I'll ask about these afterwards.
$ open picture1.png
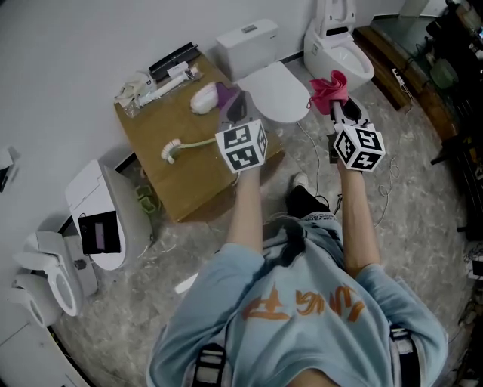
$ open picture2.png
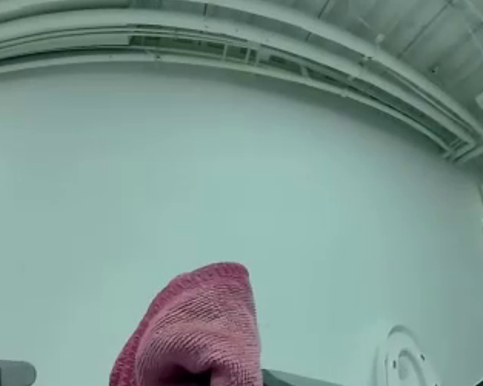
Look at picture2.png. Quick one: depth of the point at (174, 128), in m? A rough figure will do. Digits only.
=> 1.3
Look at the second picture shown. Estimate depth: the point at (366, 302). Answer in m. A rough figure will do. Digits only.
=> 1.0
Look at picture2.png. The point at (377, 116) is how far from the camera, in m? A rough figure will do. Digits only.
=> 1.9
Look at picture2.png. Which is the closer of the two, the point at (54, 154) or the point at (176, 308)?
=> point at (176, 308)
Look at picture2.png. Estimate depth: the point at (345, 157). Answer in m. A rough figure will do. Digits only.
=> 1.5
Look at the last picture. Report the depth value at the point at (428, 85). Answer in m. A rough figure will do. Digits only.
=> 1.4
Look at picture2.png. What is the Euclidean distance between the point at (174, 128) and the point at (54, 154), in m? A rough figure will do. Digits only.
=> 0.6
